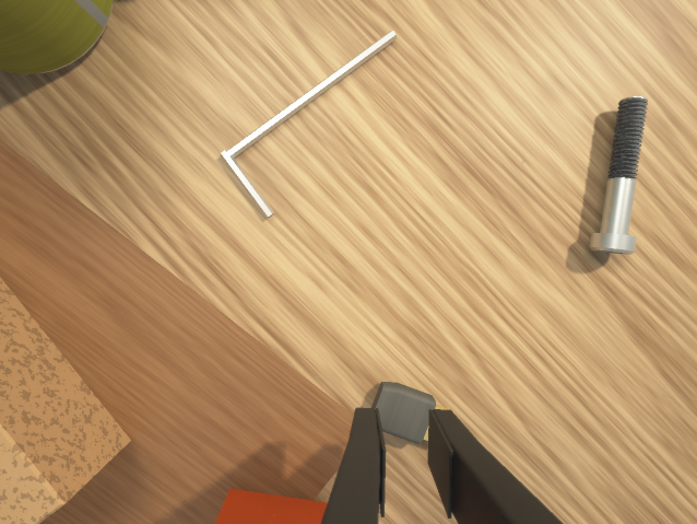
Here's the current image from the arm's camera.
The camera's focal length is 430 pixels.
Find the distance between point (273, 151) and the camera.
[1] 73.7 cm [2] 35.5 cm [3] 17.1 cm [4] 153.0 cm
3
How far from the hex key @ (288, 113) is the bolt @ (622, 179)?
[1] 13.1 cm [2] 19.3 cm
1
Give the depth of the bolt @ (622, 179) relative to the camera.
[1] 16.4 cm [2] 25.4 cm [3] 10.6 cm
1
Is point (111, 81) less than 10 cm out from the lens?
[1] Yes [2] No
2
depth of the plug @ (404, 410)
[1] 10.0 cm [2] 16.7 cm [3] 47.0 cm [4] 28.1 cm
2
